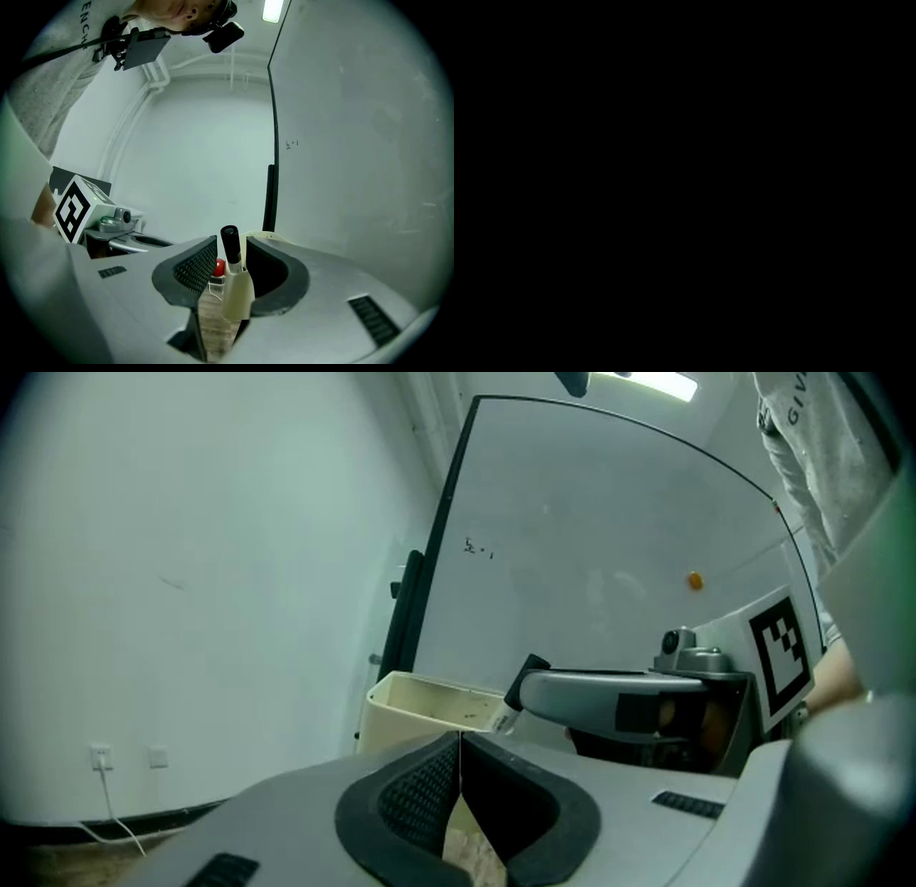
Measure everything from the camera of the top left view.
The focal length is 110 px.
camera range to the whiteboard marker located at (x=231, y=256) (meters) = 0.10
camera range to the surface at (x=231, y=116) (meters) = 1.68
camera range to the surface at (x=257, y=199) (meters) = 1.42
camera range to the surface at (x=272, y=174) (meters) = 0.27
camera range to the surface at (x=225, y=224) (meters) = 1.36
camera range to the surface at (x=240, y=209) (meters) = 1.40
